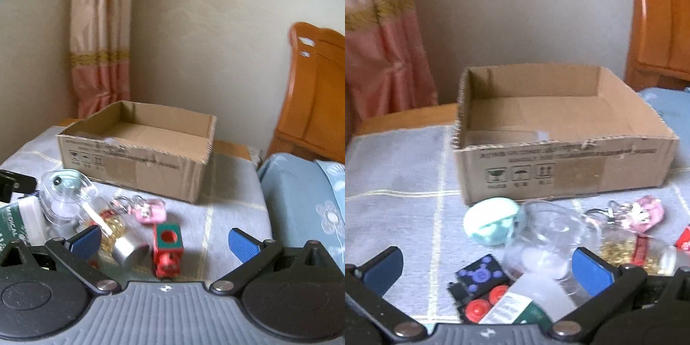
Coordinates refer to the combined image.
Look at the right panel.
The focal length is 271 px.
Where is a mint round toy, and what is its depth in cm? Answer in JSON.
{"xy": [490, 221], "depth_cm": 25.7}
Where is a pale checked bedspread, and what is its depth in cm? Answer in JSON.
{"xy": [389, 174], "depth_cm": 34.0}
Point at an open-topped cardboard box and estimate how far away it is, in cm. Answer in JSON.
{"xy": [563, 159], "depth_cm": 25.9}
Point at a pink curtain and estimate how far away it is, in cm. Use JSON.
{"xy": [374, 32], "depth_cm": 53.0}
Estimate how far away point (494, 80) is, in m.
0.443
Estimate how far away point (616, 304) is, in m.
0.069
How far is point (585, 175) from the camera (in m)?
0.274
